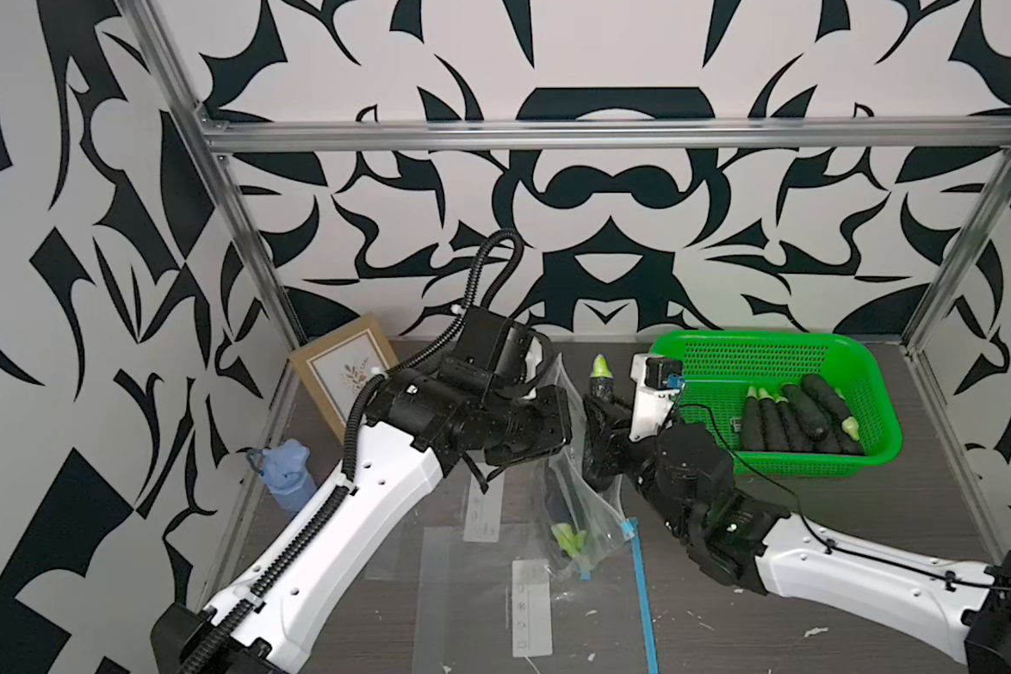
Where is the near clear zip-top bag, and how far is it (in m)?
(561, 635), 0.886 m
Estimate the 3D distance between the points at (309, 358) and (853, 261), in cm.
92.3
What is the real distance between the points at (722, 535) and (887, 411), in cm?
53.7
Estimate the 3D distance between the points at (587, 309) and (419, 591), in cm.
59.2
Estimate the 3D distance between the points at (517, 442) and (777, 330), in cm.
78.1
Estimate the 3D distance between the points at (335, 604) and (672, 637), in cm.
54.4
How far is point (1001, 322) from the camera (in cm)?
103.8
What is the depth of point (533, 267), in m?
1.135
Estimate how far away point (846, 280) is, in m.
1.180
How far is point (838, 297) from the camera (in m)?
1.203
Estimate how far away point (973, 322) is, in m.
1.112
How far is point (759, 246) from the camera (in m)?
1.127
